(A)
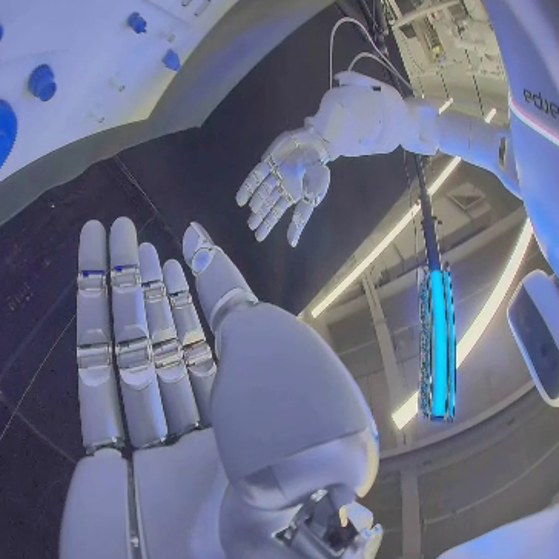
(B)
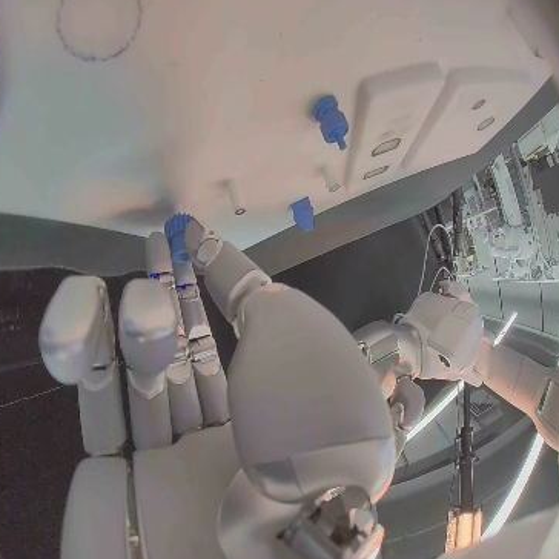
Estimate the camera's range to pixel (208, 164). 0.11 m.
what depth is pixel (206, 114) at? 0.08 m.
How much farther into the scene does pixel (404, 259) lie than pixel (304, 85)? 0.56 m.
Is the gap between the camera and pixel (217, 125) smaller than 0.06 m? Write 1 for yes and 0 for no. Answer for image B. 0
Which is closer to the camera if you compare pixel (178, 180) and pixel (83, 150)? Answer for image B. Pixel (83, 150).
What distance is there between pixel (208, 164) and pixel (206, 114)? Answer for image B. 0.03 m.
